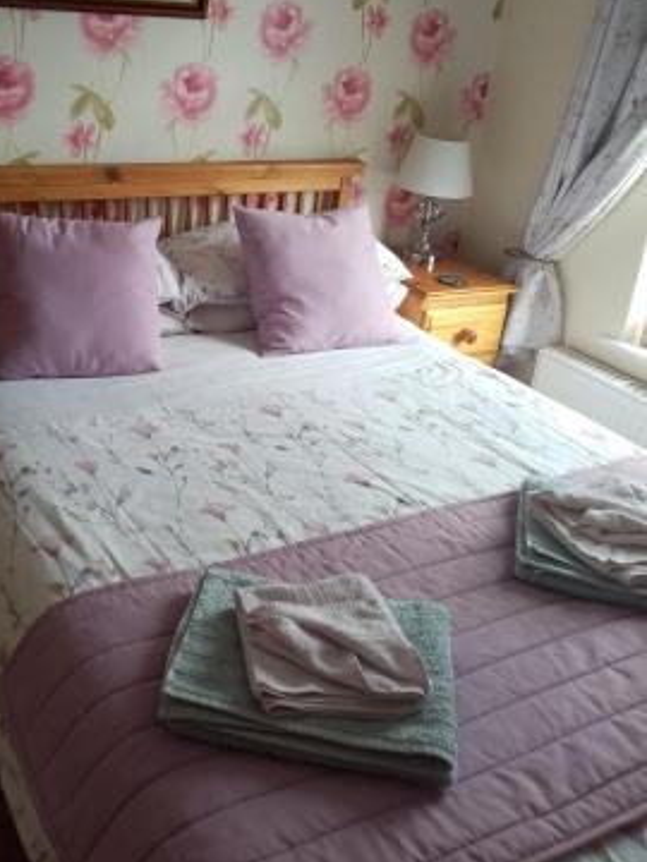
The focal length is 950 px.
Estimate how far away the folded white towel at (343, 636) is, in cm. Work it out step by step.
Edges: (242, 655), (421, 656)
Real span ≈ 26.0 cm
Span in the image = √((421 − 242)² + (656 − 655)²) = 179 px
Distance from the camera = focal length × real span ÷ span in the image = 950 × 26.0 ÷ 179 = 138.0 cm
